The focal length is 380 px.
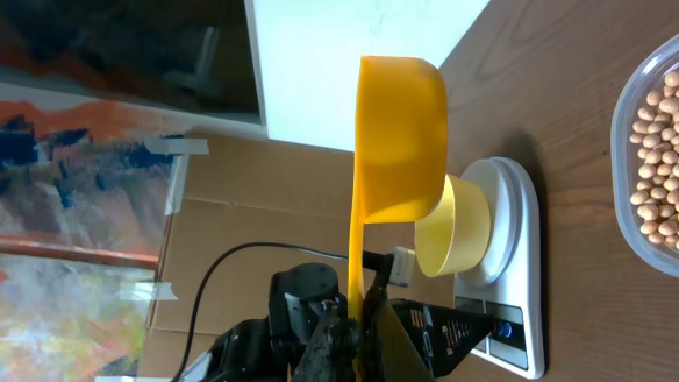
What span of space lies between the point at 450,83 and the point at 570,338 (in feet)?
1.522

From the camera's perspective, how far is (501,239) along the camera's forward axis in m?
0.363

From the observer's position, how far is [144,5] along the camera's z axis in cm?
122.7

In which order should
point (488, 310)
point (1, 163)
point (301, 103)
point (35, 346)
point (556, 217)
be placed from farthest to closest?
point (1, 163) > point (35, 346) > point (301, 103) > point (488, 310) > point (556, 217)

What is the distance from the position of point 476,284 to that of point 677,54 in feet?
0.966

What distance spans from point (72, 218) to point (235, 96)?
60.2 centimetres

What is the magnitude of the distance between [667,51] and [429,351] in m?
0.295

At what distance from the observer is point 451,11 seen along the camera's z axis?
0.573 meters

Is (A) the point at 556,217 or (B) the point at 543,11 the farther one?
(B) the point at 543,11

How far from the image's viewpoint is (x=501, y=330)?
373mm

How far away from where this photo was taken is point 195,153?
118.7 cm

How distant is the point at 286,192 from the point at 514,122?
850mm

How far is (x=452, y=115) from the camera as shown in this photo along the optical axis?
2.052 ft

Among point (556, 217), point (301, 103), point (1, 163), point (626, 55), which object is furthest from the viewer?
point (1, 163)

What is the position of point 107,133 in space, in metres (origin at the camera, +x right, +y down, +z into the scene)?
(-0.712, -0.177, 1.166)

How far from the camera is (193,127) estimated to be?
1.200 meters

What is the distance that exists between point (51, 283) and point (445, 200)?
115.3cm

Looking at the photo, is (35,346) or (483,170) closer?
(483,170)

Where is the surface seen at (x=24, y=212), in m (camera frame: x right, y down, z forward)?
(-0.910, 0.062, 1.100)

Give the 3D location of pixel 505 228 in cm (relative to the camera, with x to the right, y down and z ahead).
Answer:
(16.0, 3.7, 36.1)

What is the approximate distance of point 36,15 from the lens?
46.69 inches

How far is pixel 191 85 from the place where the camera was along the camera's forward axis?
1220 mm

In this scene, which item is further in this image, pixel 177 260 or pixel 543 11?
pixel 177 260
